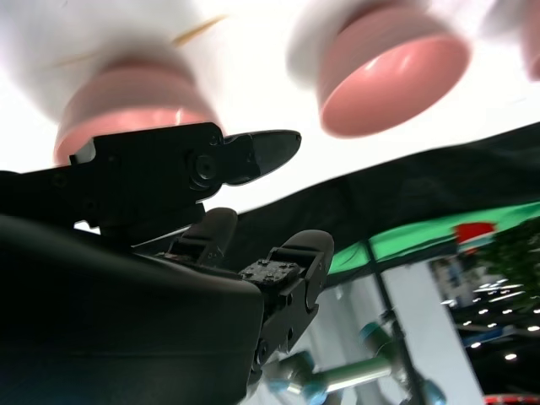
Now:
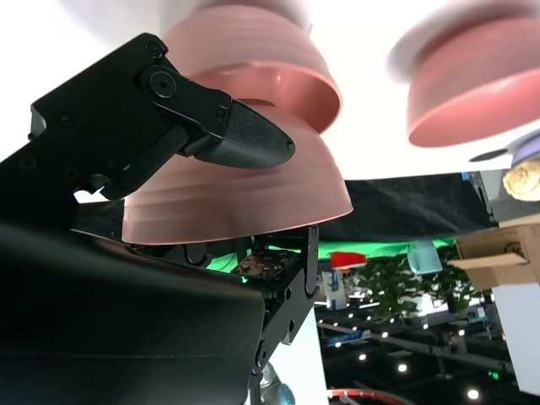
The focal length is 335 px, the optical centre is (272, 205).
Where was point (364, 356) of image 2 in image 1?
[512, 355]
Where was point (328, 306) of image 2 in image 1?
[452, 305]
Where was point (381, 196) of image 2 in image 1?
[495, 159]
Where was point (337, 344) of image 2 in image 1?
[475, 345]
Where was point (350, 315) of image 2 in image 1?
[482, 312]
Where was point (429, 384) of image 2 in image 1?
out of view
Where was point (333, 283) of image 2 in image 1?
[453, 278]
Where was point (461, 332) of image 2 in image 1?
out of view
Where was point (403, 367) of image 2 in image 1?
out of view
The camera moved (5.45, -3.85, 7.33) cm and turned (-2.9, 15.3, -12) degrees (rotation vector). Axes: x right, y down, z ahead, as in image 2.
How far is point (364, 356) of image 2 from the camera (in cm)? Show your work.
Same point in image 1: (512, 355)
Lens distortion: small
With the camera's turn undone = (512, 355) rotated by (2.9, -15.3, 12) degrees = (365, 350)
Parallax in y = 350 - 356 = -6 px, too small to triangulate
Estimated depth: about 460.5 cm
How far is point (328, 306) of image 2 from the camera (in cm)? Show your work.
Same point in image 1: (452, 305)
Lens distortion: small
With the camera's turn undone = (452, 305) rotated by (2.9, -15.3, 12) degrees = (328, 302)
Parallax in y = 302 - 306 = -4 px, too small to triangulate
Estimated depth: about 530.4 cm
